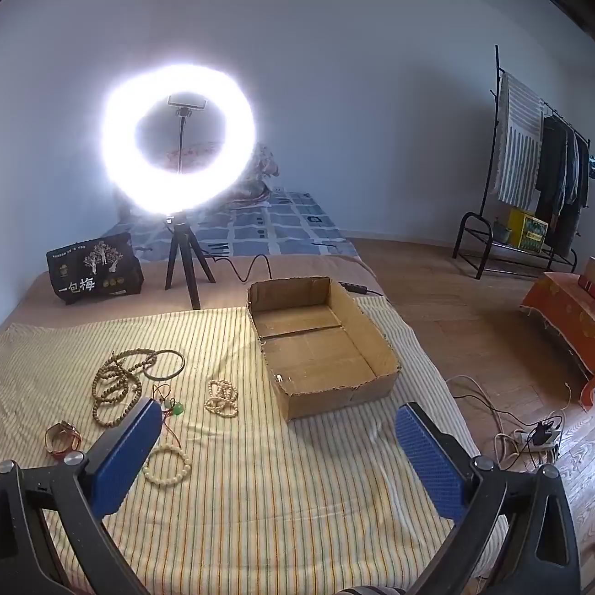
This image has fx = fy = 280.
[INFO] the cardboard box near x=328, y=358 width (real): 18 cm
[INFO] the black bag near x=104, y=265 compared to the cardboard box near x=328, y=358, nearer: the cardboard box
